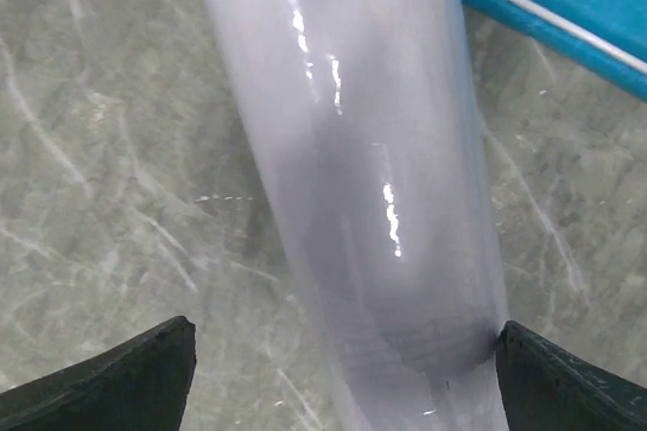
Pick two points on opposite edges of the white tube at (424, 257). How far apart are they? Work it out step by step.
Actual size ~ 6.0 cm
Opposite edges: (295, 278), (498, 246)
Apparent size = sqrt((498 - 295)**2 + (278 - 246)**2) = 206 px
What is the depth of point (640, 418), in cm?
8.0
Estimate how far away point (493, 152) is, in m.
0.195
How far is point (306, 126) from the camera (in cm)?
12.7
